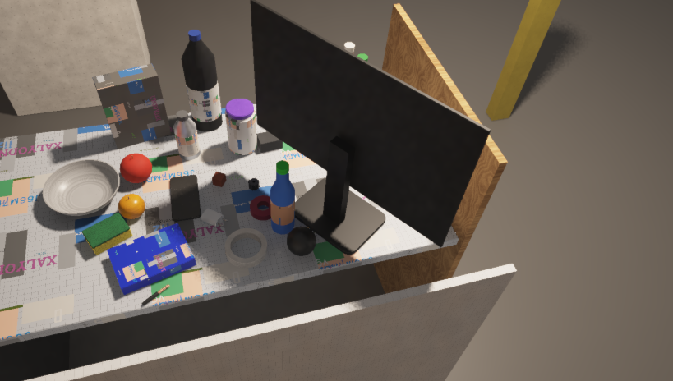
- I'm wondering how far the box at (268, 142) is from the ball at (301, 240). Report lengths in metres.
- Around 0.38 metres
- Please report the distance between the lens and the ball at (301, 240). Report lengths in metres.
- Around 1.24 metres
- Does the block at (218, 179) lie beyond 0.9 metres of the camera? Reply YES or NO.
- YES
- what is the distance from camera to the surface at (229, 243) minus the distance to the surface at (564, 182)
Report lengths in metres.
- Around -1.32 metres
